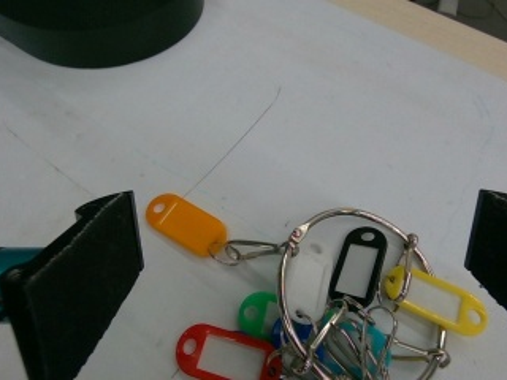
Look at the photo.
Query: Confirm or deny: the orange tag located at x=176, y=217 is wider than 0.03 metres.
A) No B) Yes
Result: A
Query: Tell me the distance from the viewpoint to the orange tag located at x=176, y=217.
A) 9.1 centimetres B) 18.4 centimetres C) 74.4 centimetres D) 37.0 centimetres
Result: B
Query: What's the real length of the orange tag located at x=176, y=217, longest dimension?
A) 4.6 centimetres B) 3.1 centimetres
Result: A
